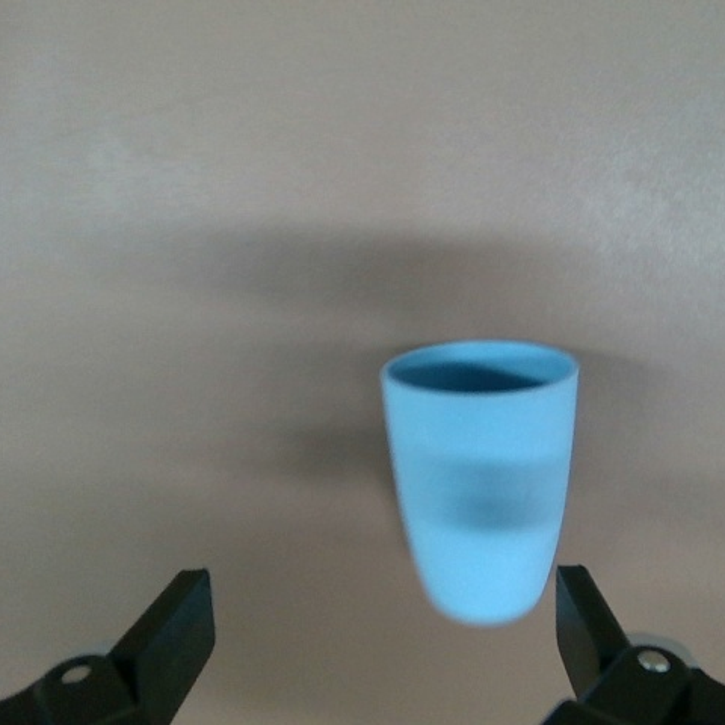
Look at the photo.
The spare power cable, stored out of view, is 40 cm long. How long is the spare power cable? 40 cm long
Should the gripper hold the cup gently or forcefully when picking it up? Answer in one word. Gently
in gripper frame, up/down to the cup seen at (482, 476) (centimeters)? 1.4 centimeters up
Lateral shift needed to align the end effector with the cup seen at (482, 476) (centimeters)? 3.3 centimeters right
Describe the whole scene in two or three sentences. A light blue cup with no handle stands on a plain, greyish-beige surface, with soft shadows around it. The two black fingers of a gripper reach in from the bottom corners of the view.
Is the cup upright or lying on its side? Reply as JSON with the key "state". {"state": "upright"}
